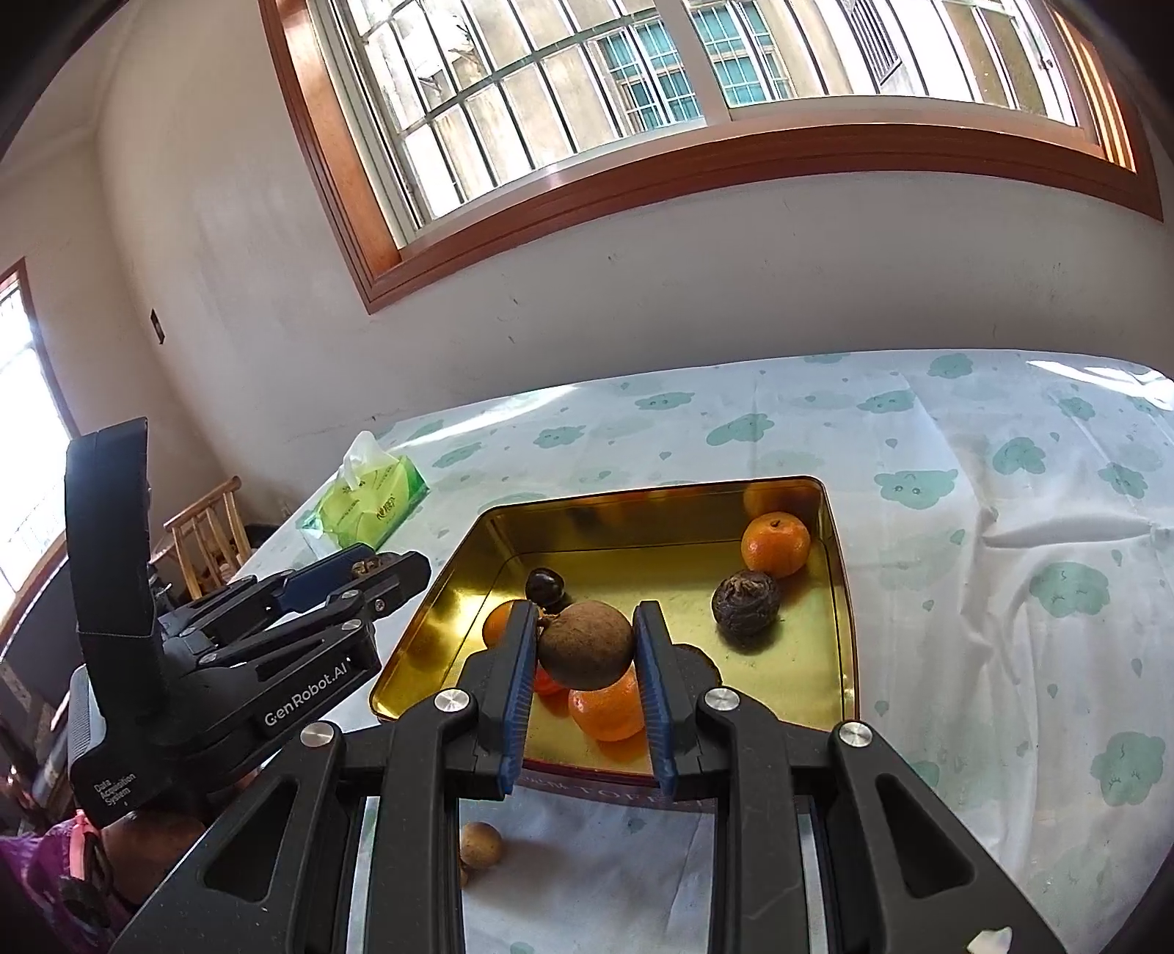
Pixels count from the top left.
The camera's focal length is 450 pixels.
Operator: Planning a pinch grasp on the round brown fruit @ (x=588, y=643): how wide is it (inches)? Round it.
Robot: Approximately 1 inch.
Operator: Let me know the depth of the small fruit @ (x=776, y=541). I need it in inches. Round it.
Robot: Approximately 9 inches.
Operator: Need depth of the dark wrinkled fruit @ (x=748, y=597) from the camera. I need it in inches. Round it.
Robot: Approximately 9 inches.
